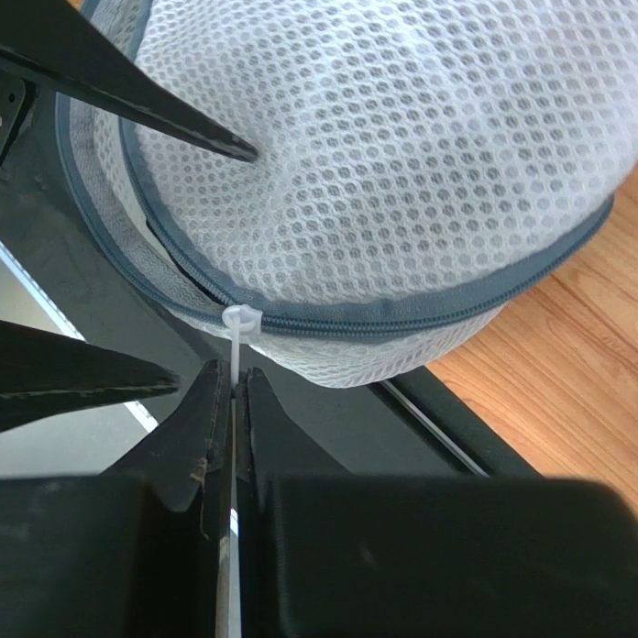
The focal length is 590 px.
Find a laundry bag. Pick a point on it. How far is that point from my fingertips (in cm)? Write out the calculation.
Where the fingertips would meet: pixel (236, 374), depth ≈ 14.9 cm
Laundry bag: pixel (444, 103), depth ≈ 14.0 cm
Forward = object depth - fingertip depth = 14.0 - 14.9 = -0.9 cm
Right of the fingertips ≈ 4.9 cm
Down from the fingertips ≈ -6.5 cm
Total distance = √(forward² + right² + down²) = √((-0.9)² + 4.9² + (-6.5)²) = 8.2 cm
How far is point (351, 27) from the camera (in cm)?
14.8
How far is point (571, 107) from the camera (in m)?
0.134
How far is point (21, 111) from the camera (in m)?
0.390
